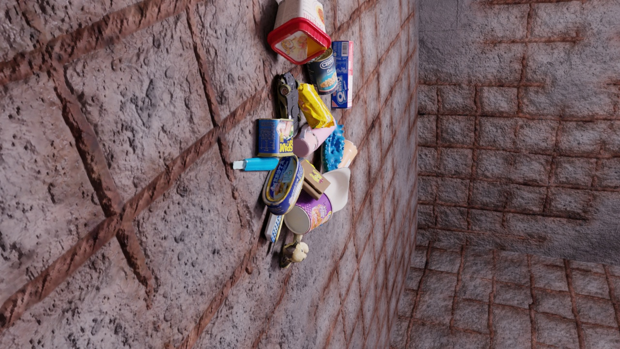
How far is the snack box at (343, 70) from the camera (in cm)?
140.0
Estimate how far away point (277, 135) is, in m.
0.971
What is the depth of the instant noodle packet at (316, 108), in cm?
113.3
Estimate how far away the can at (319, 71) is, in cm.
120.3
